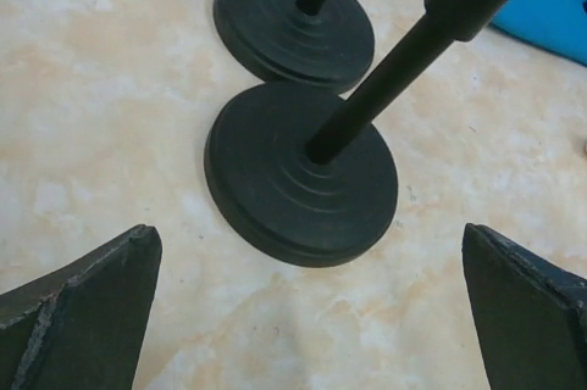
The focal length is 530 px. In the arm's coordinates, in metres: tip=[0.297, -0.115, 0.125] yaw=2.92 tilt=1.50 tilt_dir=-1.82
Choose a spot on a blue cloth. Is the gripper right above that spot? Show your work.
Blue cloth: pixel (543, 17)
Where the gripper would land: (213, 349)
Offset right in the image ≈ 0.259 m
Offset up in the image ≈ 0.317 m
Image right, in the arm's axes = (cos(yaw), sin(yaw)) = (cos(2.92), sin(2.92)) = (-0.976, 0.220)
Image up, in the arm's axes = (-sin(yaw), cos(yaw)) = (-0.220, -0.976)
Move = offset right × image right + offset up × image up = 0.259 × (-0.976, 0.220) + 0.317 × (-0.220, -0.976) = (-0.323, -0.252) m
New position = tip + move = (0.297, -0.115) + (-0.323, -0.252) = (-0.026, -0.367) m
Length of the move = √((-0.323)² + (-0.252)²) = 0.410 m
Lined up (within 0.02 m)? 0.410 ≥ 0.02, so no
